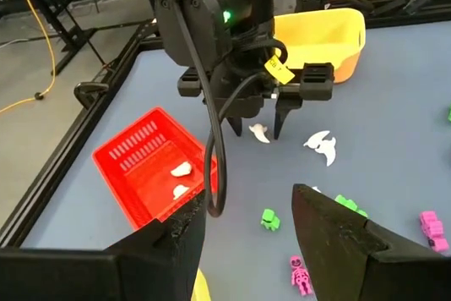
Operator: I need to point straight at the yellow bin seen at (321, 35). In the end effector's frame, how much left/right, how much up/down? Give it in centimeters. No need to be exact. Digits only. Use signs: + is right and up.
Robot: [15, 8]
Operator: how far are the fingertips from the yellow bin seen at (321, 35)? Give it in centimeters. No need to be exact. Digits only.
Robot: 42
